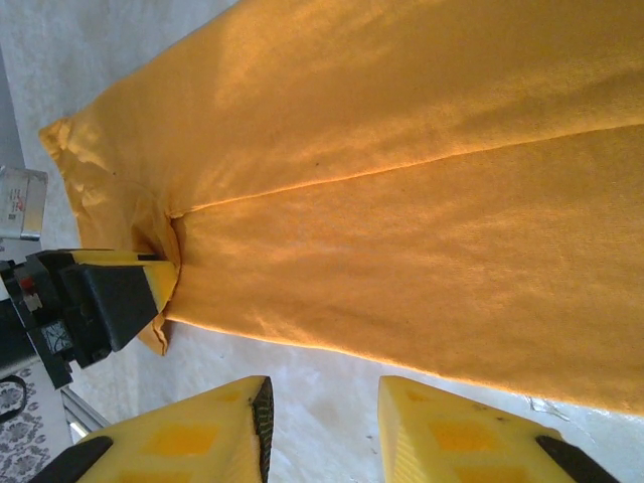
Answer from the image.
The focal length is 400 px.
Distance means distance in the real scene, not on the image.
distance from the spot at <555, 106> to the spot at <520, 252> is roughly 5.4 cm
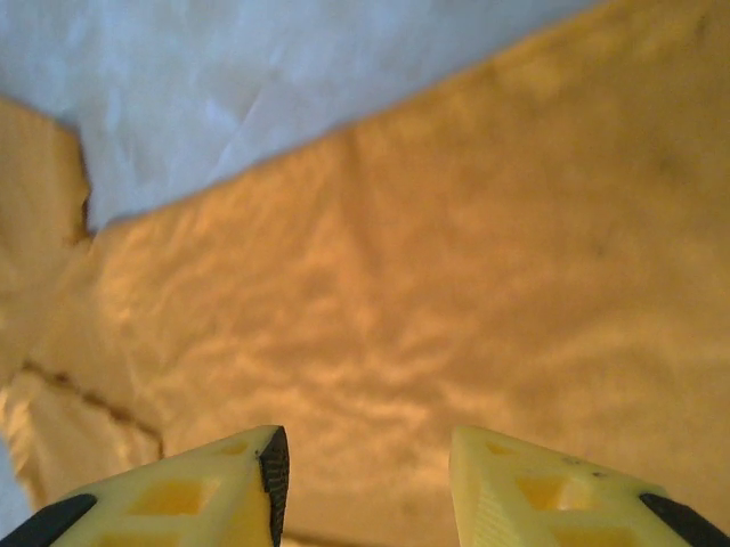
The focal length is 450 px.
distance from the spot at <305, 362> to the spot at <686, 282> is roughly 15.5 cm
